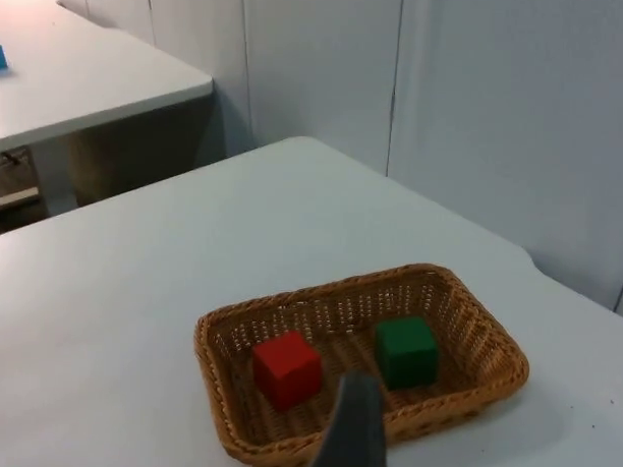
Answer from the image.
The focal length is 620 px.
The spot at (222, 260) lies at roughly 819 mm from the camera.
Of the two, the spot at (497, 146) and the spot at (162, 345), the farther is the spot at (497, 146).
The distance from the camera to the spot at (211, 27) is 1259 mm.
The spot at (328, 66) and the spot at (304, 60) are 61 mm apart.
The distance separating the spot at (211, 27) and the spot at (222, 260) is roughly 634 mm.
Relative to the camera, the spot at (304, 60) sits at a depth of 1068 mm.
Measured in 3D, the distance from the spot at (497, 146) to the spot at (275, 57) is 480 mm.
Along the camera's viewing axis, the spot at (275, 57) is 1130 mm out.
